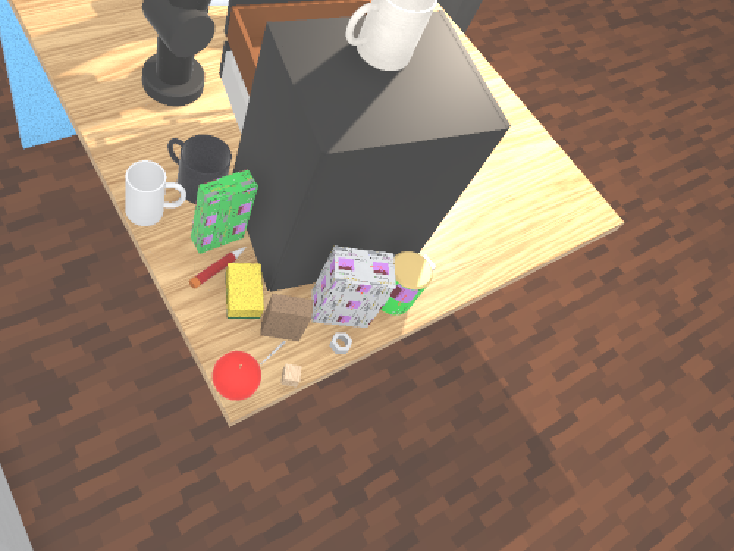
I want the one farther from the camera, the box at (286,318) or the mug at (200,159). the mug
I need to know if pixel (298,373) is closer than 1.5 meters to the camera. yes
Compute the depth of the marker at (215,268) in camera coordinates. 1.163 meters
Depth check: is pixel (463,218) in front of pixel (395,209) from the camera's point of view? no
